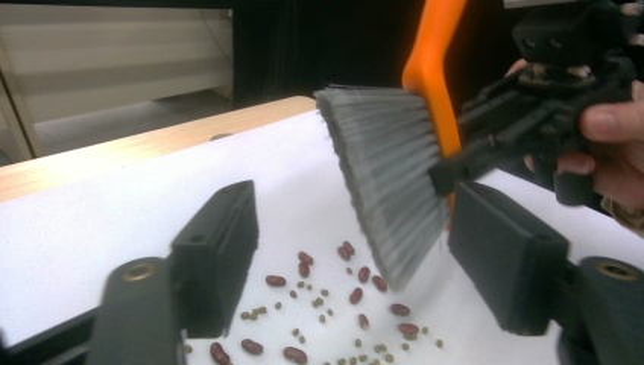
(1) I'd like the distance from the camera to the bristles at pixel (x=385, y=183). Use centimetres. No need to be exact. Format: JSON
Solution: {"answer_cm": 18}
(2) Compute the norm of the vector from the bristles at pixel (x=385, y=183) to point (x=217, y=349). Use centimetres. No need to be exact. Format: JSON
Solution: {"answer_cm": 15}
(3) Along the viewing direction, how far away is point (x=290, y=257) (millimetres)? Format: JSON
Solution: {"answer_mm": 293}
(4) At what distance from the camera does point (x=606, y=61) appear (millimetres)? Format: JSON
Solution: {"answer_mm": 193}
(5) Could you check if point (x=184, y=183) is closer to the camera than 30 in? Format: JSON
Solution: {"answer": true}
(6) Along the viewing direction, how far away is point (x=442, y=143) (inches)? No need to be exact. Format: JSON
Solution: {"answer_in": 8}
